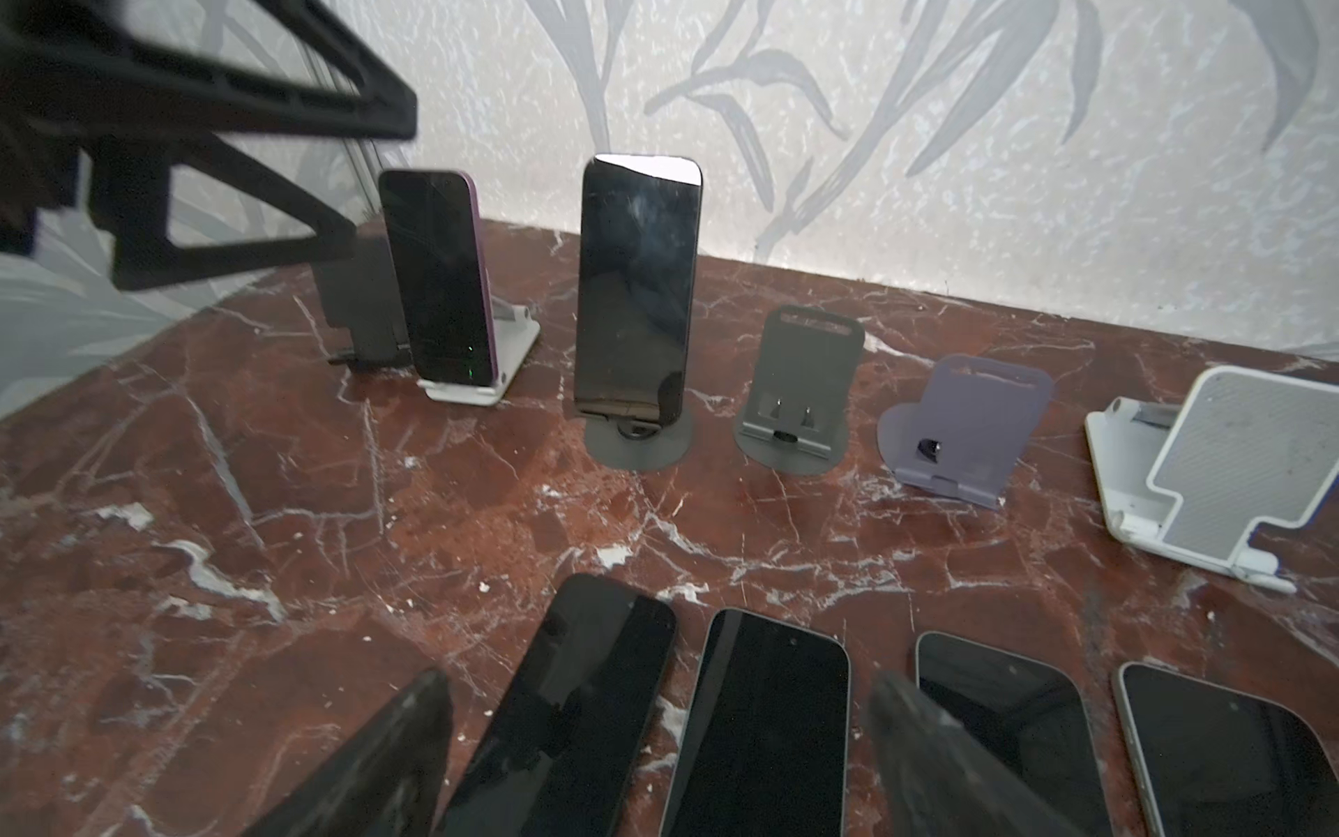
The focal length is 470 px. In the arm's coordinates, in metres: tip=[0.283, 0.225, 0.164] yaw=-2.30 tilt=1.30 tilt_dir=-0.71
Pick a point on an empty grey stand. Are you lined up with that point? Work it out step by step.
Empty grey stand: at (797, 384)
Spot straight below the gripper: below the image
Error right in the image ≈ 0.089 m
Error up in the image ≈ 0.198 m
Image right, in the arm's axes = (cos(yaw), sin(yaw)) = (cos(-2.30), sin(-2.30)) = (-0.666, -0.746)
Image up, in the arm's axes = (-sin(yaw), cos(yaw)) = (0.746, -0.666)
Move = error right × image right + error up × image up = 0.089 × (-0.666, -0.746) + 0.198 × (0.746, -0.666) = (0.088, -0.198) m
Target = tip + move = (0.283, 0.225) + (0.088, -0.198) = (0.371, 0.027) m
Length of the move = √(0.088² + (-0.198)²) = 0.217 m
Lined up (within 0.02 m)? 0.217 ≥ 0.02, so no
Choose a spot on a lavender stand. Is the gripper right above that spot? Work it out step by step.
Lavender stand: at (963, 428)
Spot straight below the gripper: below the image
Error right in the image ≈ 0.182 m
Error up in the image ≈ 0.168 m
Image right, in the arm's axes = (cos(yaw), sin(yaw)) = (cos(-2.30), sin(-2.30)) = (-0.666, -0.746)
Image up, in the arm's axes = (-sin(yaw), cos(yaw)) = (0.746, -0.666)
Move = error right × image right + error up × image up = 0.182 × (-0.666, -0.746) + 0.168 × (0.746, -0.666) = (0.004, -0.248) m
Target = tip + move = (0.283, 0.225) + (0.004, -0.248) = (0.287, -0.023) m
Length of the move = √(0.004² + (-0.248)²) = 0.248 m
Lined up (within 0.02 m)? 0.248 ≥ 0.02, so no
